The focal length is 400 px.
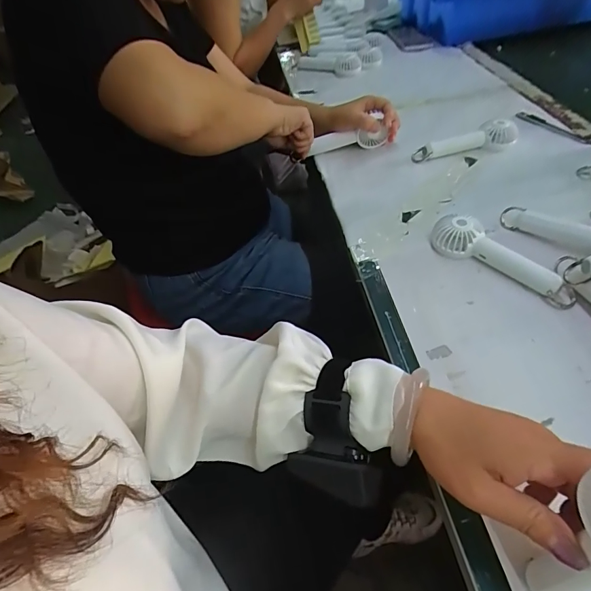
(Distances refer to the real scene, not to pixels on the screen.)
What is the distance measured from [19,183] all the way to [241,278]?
1.63 meters

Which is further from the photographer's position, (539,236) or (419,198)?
(419,198)

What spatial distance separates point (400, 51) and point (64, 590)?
1.14m

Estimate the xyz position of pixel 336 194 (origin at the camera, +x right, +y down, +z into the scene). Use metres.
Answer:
(0.060, -0.148, 0.591)

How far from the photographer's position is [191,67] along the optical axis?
400mm

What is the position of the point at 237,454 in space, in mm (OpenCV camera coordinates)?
(-54, 148, 374)

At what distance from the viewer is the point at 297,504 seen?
0.37 meters

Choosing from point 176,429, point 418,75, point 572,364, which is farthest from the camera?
point 418,75

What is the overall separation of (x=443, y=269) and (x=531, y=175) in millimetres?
241

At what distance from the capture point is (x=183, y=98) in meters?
0.45

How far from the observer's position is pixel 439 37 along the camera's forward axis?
0.98m

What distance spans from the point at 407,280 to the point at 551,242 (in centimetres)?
18.8

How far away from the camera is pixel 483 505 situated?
9.58 inches

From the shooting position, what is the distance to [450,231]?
0.48m

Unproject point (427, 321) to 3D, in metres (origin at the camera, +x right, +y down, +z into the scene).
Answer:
(0.139, 0.028, 0.425)

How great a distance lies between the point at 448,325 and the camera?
41.7 cm

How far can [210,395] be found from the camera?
307mm

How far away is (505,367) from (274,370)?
227 mm

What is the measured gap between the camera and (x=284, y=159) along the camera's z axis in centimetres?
165.9

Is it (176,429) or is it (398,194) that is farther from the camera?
(398,194)

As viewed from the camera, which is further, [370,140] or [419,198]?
[370,140]

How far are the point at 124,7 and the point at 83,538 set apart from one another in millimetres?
546

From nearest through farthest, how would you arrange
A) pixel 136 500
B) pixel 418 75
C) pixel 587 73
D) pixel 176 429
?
1. pixel 136 500
2. pixel 176 429
3. pixel 587 73
4. pixel 418 75
